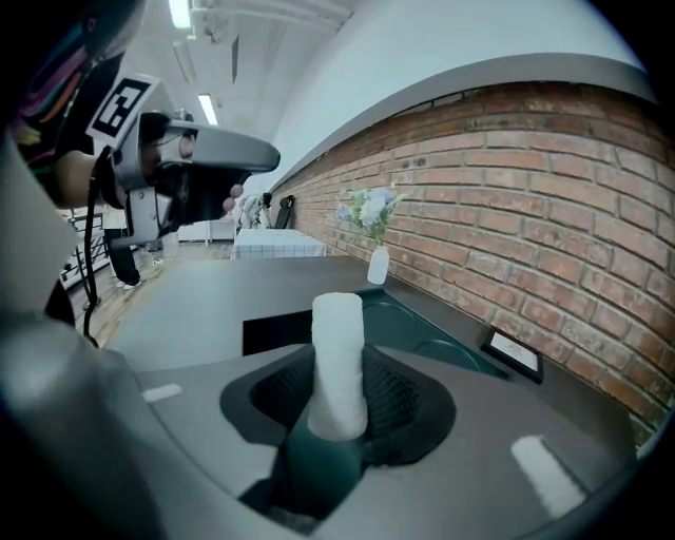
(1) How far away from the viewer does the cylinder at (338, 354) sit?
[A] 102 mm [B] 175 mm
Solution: [A] 102 mm
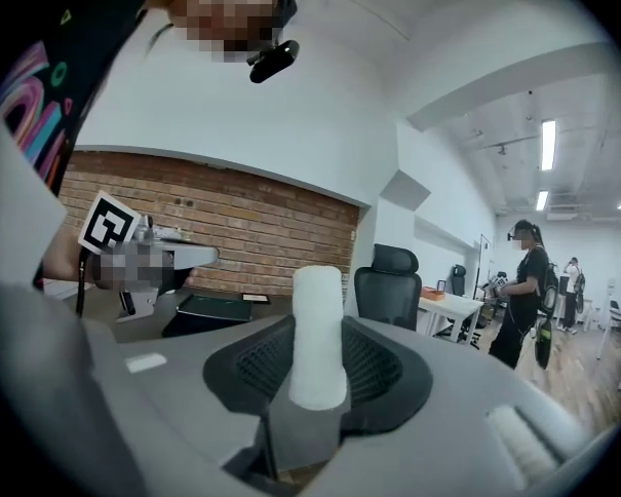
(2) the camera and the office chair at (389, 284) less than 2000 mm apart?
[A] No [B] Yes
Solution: [B] Yes
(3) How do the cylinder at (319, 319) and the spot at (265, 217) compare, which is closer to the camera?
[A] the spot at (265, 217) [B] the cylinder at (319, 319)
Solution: [B] the cylinder at (319, 319)
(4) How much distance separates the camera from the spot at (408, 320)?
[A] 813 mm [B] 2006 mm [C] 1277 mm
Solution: [A] 813 mm
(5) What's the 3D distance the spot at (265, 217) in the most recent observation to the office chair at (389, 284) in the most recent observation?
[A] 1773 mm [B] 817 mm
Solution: [B] 817 mm
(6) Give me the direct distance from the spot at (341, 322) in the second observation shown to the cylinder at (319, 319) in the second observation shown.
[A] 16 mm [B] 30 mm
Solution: [A] 16 mm
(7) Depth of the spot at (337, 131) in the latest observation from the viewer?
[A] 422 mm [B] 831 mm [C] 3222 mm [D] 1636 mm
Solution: [B] 831 mm
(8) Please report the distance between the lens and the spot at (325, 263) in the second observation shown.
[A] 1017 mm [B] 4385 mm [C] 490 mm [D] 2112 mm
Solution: [A] 1017 mm
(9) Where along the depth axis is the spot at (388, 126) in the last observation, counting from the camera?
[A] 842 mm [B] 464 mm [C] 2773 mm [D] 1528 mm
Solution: [A] 842 mm
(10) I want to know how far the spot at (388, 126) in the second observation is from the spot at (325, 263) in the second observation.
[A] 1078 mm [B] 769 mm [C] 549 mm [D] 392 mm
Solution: [A] 1078 mm
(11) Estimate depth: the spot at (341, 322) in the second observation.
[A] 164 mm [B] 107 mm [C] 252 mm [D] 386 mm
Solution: [B] 107 mm
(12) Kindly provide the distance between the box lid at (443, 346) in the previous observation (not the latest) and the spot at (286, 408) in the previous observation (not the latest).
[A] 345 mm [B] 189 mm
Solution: [B] 189 mm
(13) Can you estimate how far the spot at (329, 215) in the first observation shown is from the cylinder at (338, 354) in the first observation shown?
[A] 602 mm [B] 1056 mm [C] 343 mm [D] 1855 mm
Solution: [B] 1056 mm
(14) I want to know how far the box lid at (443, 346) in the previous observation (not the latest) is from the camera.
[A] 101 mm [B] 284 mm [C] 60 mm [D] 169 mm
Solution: [D] 169 mm
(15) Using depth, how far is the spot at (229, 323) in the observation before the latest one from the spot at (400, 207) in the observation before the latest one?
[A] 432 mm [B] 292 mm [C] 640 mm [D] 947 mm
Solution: [C] 640 mm
